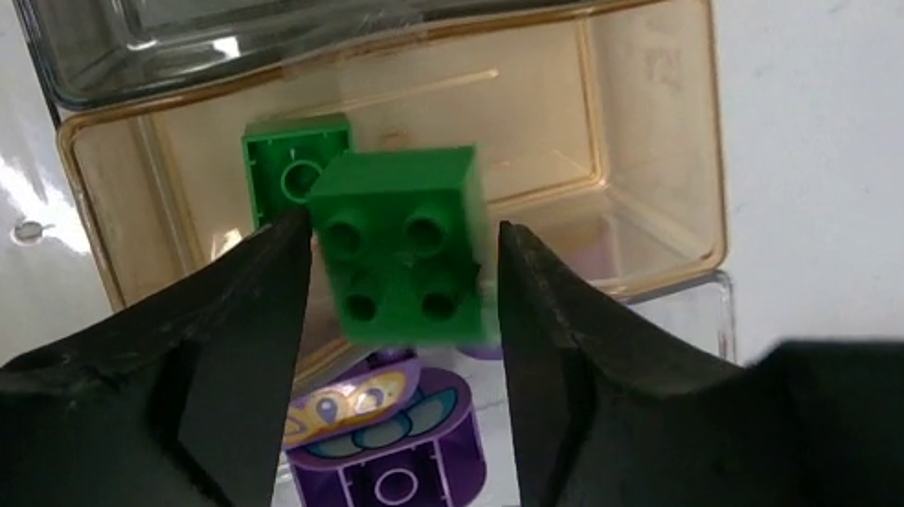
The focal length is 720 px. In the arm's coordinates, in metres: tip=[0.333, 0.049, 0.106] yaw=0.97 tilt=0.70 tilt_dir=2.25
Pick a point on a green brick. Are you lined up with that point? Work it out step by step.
Green brick: at (406, 261)
Spot straight below the gripper: (398, 234)
Offset right in the image ≈ 0.002 m
Offset up in the image ≈ -0.006 m
Image right, in the arm's axes = (cos(yaw), sin(yaw)) = (cos(0.97), sin(0.97)) = (0.565, 0.825)
Image up, in the arm's axes = (-sin(yaw), cos(yaw)) = (-0.825, 0.565)
Move = offset right × image right + offset up × image up = 0.002 × (0.565, 0.825) + (-0.006) × (-0.825, 0.565) = (0.006, -0.002) m
Target = tip + move = (0.333, 0.049) + (0.006, -0.002) = (0.339, 0.047) m
Length of the move = √(0.006² + (-0.002)²) = 0.006 m
Lined up (within 0.02 m)? 0.006 < 0.02, so yes
